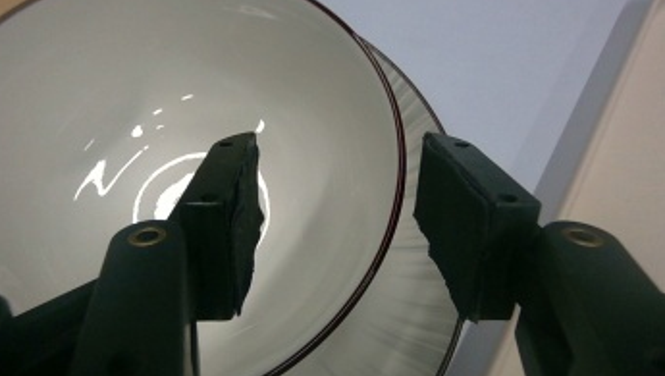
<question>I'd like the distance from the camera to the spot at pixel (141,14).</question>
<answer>About 12.0 cm from the camera.</answer>
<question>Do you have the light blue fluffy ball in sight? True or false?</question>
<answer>false</answer>
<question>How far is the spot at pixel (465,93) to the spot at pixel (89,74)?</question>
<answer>~15.5 cm</answer>
